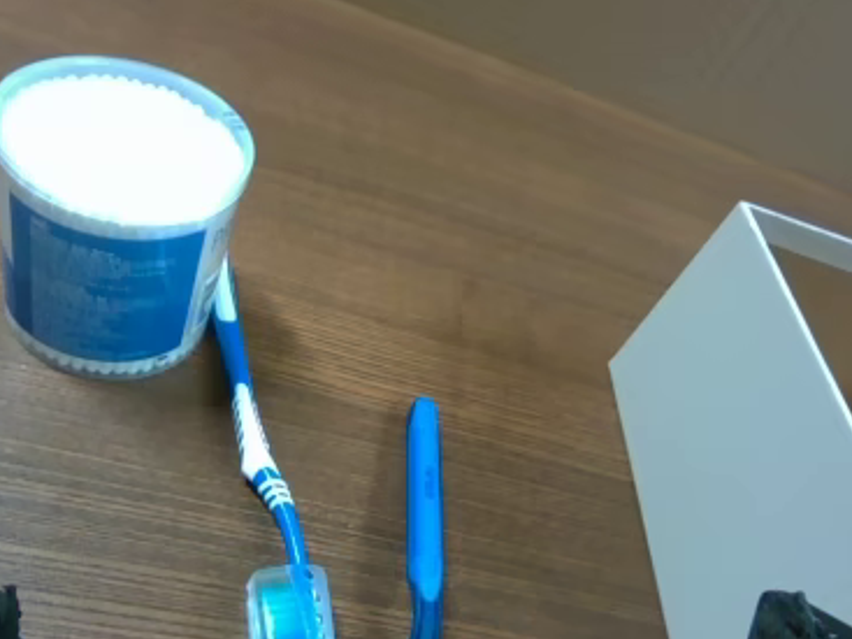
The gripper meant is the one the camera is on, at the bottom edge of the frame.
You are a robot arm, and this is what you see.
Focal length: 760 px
The gripper's vertical error to the white-lidded blue jar at (x=117, y=217), expressed in its own frame, is 14mm up.
Measured along the approach axis, the fingertips are short of the white-lidded blue jar at (x=117, y=217) by 142mm.
The blue toothbrush at (x=258, y=451) lies roughly 174mm from the fingertips.
The blue razor at (x=423, y=551) is at a depth of 255mm.
